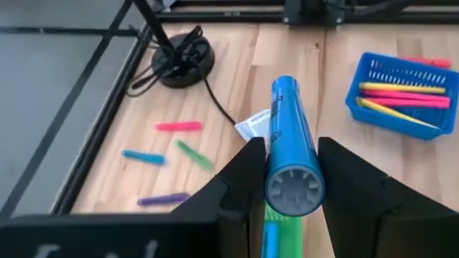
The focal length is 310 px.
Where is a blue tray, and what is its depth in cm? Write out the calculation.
Pixel: (381, 68)
Edges: (396, 130), (411, 61)
Span in the image = sqrt((411 - 396)^2 + (130 - 61)^2) = 71 px
True span: about 11.7 cm
Distance from the camera = focal length * true span / span in the image = 310 * 11.7 / 71 = 51.1 cm
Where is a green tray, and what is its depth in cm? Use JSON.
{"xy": [292, 228], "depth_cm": 43.9}
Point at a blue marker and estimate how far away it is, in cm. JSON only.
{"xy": [293, 183], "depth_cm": 8.9}
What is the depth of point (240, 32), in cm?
67.6
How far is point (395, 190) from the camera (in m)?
0.07
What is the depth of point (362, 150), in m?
0.49
